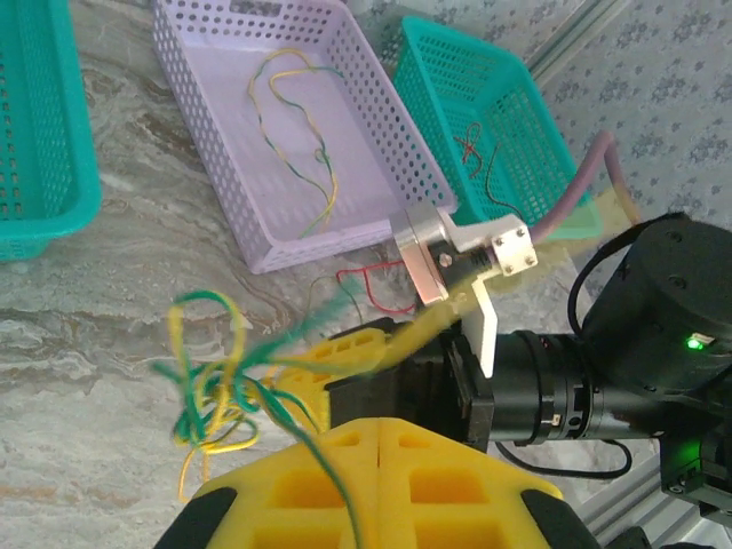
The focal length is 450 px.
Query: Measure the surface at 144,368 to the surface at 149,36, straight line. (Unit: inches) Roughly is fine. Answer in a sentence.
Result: I get 15 in.
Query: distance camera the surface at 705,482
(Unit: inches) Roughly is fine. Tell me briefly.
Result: Depth: 8 in.
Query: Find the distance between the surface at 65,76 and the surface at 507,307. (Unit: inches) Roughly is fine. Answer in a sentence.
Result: They're about 22 in apart.
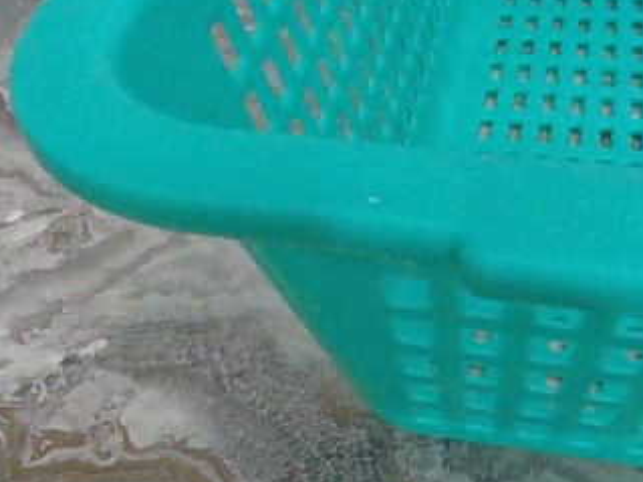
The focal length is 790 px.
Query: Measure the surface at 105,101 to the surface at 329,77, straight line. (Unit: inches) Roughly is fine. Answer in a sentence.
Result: I get 4 in.
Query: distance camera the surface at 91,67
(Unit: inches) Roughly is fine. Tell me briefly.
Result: Depth: 4 in.
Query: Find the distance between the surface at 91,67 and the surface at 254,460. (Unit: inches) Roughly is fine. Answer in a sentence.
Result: They're about 4 in apart.
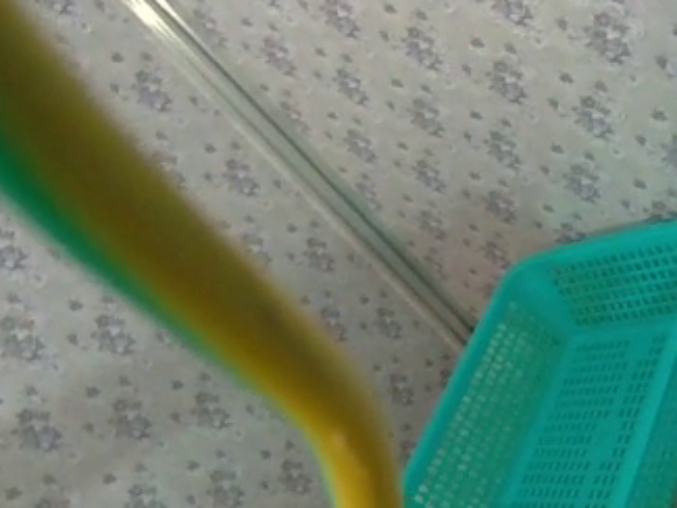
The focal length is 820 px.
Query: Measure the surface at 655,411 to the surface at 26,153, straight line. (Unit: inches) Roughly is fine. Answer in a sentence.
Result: I get 24 in.
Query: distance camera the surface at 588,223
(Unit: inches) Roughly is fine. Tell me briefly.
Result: Depth: 33 in.
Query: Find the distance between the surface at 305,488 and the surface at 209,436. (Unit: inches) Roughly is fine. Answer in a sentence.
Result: They're about 5 in apart.
